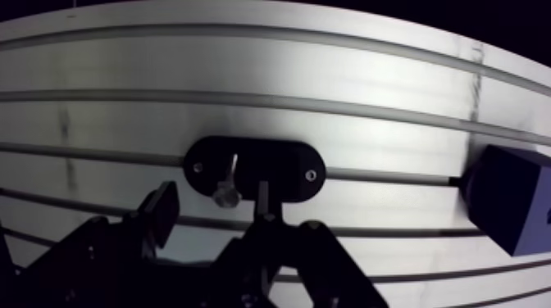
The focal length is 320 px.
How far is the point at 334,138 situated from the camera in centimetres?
23.0

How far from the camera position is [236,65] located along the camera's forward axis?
215 millimetres

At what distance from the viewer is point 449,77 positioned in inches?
8.47

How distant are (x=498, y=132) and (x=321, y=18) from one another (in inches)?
7.48

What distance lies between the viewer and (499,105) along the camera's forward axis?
0.723 ft

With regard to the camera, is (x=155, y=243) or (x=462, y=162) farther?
(x=462, y=162)

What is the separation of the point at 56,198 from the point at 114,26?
0.17 metres

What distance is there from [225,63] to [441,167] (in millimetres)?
192

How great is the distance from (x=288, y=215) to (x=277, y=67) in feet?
0.37

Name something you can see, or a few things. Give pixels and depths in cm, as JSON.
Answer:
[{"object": "blue block", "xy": [512, 201], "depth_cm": 19.0}]

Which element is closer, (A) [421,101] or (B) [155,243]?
(B) [155,243]

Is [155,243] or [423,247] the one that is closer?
[155,243]

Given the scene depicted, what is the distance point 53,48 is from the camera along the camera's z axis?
0.21 m

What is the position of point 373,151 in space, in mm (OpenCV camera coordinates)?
(78, -9, 233)

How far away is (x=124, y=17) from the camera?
20.2 cm

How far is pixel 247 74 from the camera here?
0.22 meters

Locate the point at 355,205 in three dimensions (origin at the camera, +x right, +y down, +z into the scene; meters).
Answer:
(0.067, 0.034, 0.245)

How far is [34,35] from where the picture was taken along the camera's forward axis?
20.2 centimetres
